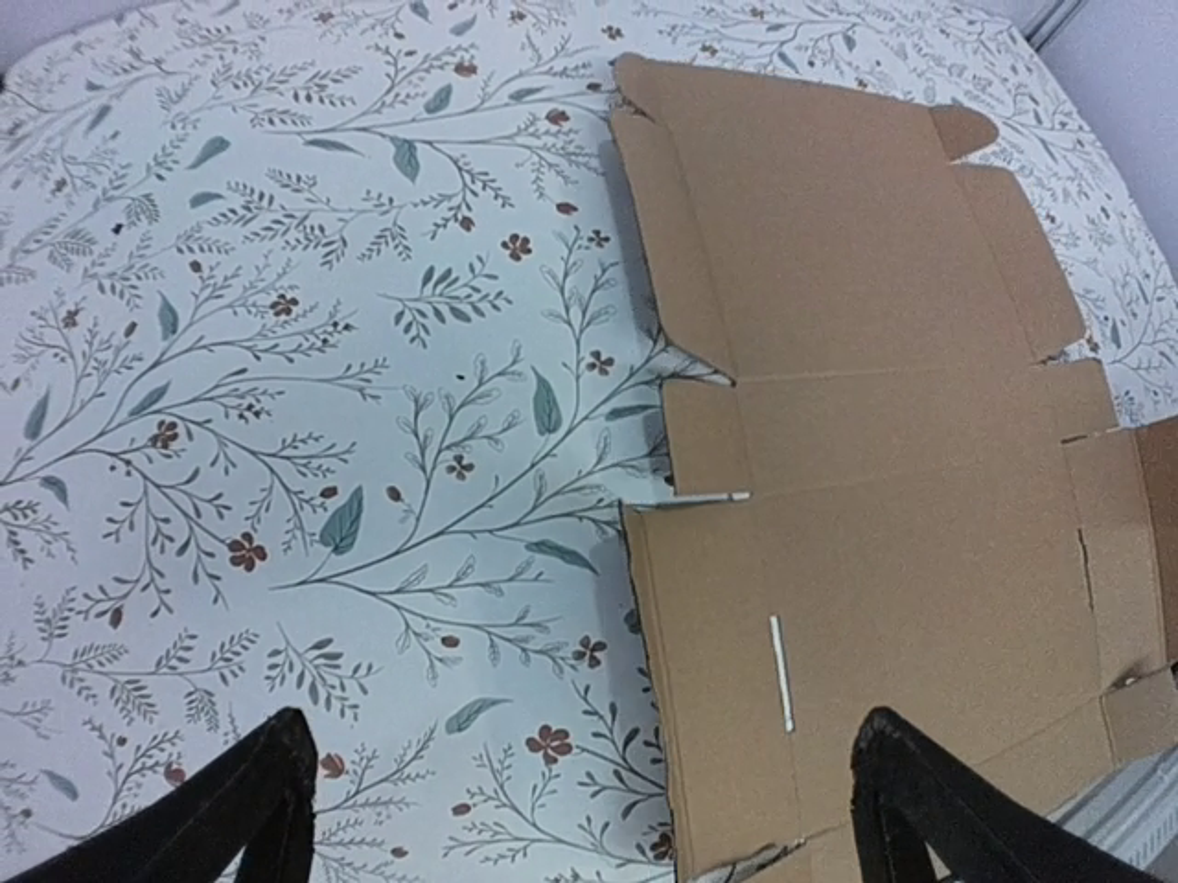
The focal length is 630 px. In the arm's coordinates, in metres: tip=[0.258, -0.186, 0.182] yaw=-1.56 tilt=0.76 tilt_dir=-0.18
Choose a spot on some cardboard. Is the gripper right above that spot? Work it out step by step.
Cardboard: pixel (954, 534)
Going straight down, the gripper lands at: (512, 673)
Offset right in the image ~ 0.251 m
Offset up in the image ~ 0.063 m
Image right, in the arm's axes = (cos(yaw), sin(yaw)) = (cos(-1.56), sin(-1.56)) = (0.011, -1.000)
Image up, in the arm's axes = (-sin(yaw), cos(yaw)) = (1.000, 0.011)
Move = offset right * image right + offset up * image up = 0.251 * (0.011, -1.000) + 0.063 * (1.000, 0.011) = (0.066, -0.250) m
Goal = tip + move = (0.258, -0.186) + (0.066, -0.250) = (0.324, -0.436) m
Distance to move = sqrt(0.066**2 + (-0.250)**2) = 0.259 m
Lined up (within 0.02 m)? 0.259 >= 0.02, so no
